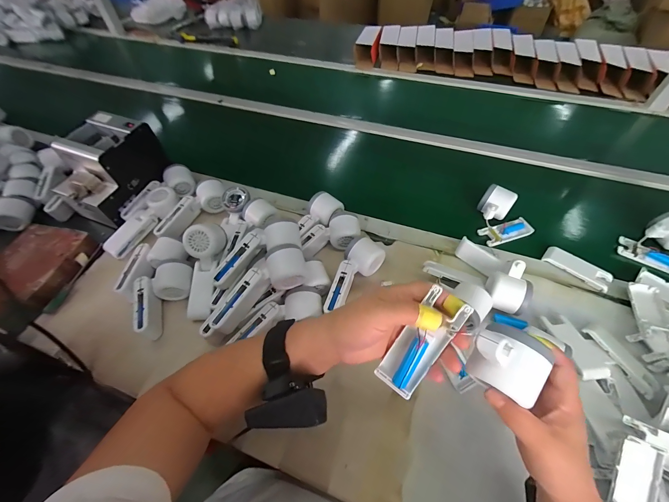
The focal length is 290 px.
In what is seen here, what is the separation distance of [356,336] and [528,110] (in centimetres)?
117.8

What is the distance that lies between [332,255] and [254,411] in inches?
13.39

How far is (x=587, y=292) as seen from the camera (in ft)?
1.591

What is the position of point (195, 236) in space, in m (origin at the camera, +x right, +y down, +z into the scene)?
(-0.225, -0.024, 0.471)

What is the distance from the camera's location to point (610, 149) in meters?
0.864

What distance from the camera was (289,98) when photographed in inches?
56.32

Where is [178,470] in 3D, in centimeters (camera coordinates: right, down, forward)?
(-13.5, 19.1, 25.2)

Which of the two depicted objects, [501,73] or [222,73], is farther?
[222,73]

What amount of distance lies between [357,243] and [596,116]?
90.1cm

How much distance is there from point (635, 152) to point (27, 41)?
6.520 ft

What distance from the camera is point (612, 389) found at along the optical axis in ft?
1.257

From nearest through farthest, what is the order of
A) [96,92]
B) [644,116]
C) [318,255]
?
[318,255] → [644,116] → [96,92]

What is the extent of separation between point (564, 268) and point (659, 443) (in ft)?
0.877

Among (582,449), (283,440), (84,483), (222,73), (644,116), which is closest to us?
(84,483)

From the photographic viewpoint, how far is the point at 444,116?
4.744 ft

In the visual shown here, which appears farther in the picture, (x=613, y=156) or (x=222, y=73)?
(x=222, y=73)

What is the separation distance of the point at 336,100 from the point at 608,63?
1088mm

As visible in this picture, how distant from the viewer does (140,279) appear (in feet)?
1.536

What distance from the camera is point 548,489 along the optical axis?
24.3 centimetres

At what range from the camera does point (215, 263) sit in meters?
0.501

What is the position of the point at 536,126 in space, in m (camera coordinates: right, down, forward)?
(0.705, -0.435, 1.011)

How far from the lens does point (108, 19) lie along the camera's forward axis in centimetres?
99.8

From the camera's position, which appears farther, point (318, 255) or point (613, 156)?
point (613, 156)
